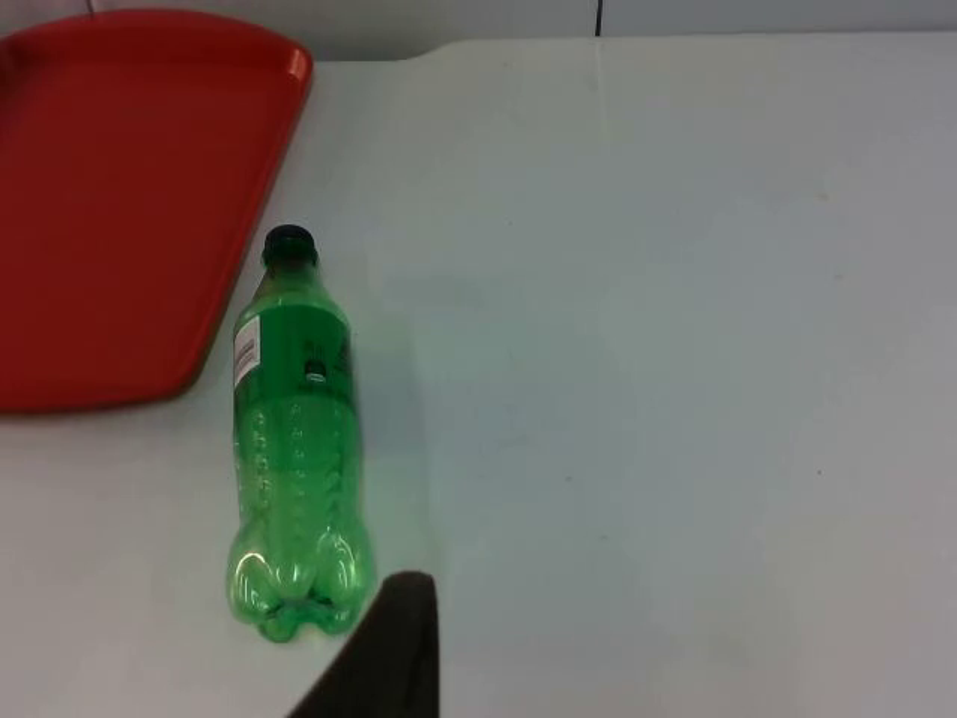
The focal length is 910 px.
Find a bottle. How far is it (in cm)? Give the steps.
Position in the image: (295, 450)
Endpoints: (233, 439), (360, 425)
Size in the image = sqrt((360 - 233)**2 + (439 - 425)**2) = 128 px
Real size ~ 5.8 cm
Distance from the camera = focal length * real size / size in the image = 910 * 5.8 / 128 = 41.2 cm
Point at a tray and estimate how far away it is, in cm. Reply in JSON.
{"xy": [121, 196], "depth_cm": 60.1}
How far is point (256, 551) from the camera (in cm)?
38.5
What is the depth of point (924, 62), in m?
0.69
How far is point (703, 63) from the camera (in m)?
0.69
